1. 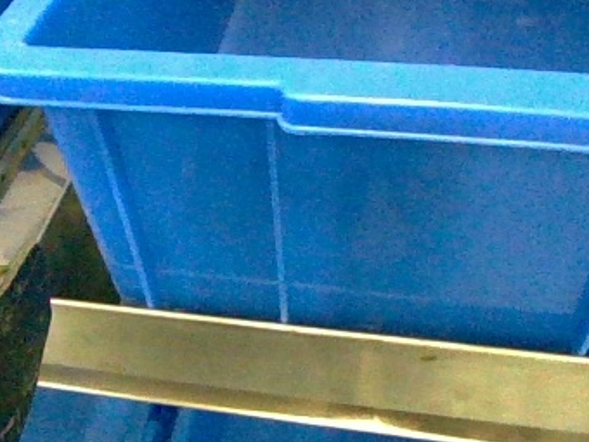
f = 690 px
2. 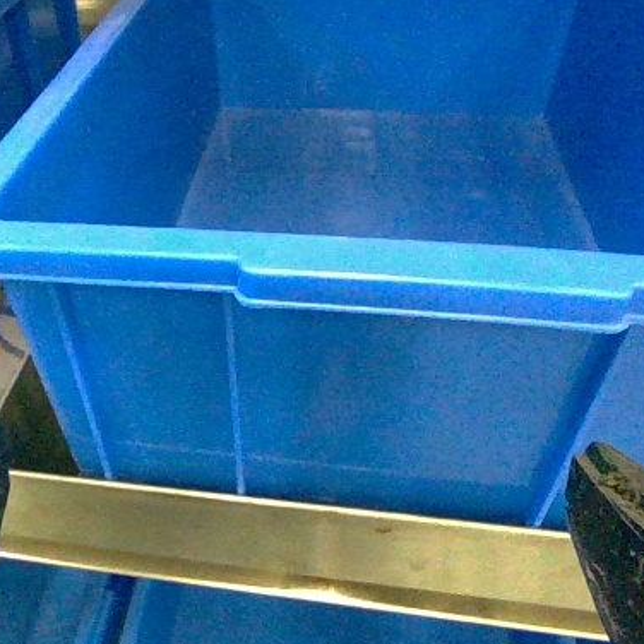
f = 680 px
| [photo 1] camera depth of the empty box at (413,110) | 21 centimetres |
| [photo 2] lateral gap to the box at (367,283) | 3 centimetres to the right |
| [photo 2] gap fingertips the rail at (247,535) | 24 centimetres |
